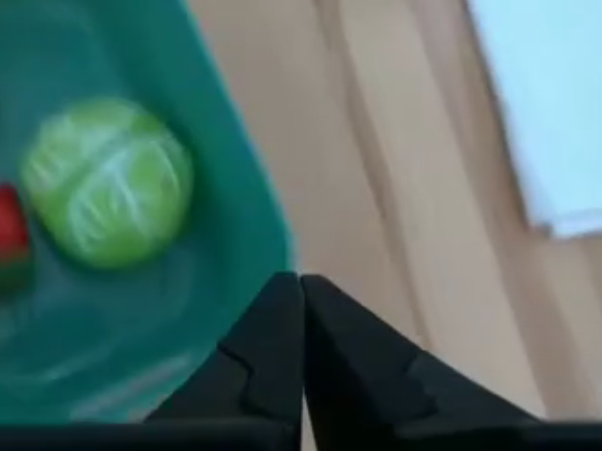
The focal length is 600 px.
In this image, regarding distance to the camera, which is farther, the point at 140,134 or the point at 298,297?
the point at 140,134

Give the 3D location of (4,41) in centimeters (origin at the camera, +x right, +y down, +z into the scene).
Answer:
(-10.6, -6.6, 20.1)

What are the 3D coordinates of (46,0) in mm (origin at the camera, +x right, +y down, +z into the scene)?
(-93, -82, 206)

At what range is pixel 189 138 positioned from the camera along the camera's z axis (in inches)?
7.27

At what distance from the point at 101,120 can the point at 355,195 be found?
109mm

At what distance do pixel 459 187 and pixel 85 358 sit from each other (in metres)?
0.165

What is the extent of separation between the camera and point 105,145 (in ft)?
0.540

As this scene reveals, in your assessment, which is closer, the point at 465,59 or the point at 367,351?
the point at 367,351

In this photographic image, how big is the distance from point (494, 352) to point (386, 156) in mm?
90

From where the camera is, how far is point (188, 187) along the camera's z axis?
178 millimetres

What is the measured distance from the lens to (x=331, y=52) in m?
0.253

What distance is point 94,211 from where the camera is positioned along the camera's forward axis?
6.34 inches

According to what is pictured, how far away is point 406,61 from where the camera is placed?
266mm

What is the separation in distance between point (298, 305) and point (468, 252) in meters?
0.176

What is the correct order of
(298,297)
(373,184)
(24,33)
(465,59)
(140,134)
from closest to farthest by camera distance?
1. (298,297)
2. (140,134)
3. (24,33)
4. (373,184)
5. (465,59)

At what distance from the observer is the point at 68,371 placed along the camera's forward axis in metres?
0.186

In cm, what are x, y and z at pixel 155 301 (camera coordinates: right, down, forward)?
(-5.0, 2.6, 20.1)

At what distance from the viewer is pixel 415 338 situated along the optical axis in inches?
9.29

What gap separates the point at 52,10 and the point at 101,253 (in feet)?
0.339

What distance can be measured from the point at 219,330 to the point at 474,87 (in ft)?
0.536

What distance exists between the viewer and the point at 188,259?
20.6 centimetres

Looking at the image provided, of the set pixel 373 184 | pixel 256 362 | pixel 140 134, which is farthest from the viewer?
pixel 373 184
